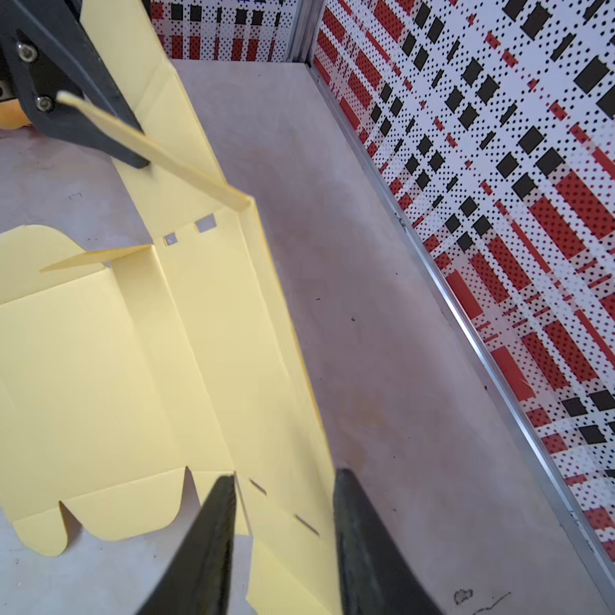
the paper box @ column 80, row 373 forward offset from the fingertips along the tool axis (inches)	4.5
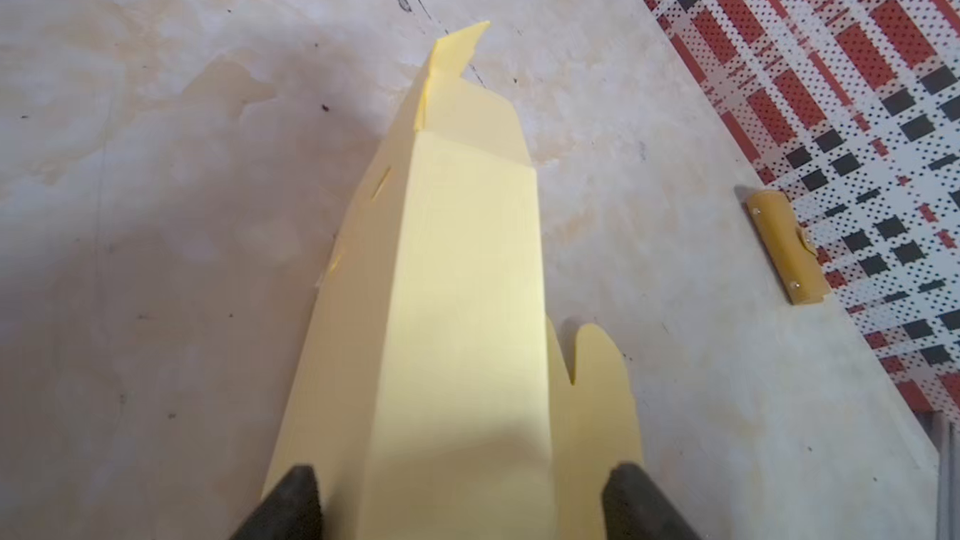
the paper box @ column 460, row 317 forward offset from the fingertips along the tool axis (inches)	1.0
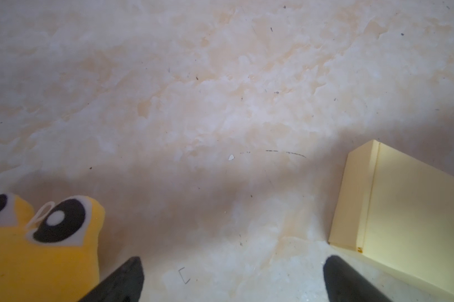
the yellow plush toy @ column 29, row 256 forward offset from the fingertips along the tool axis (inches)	0.6
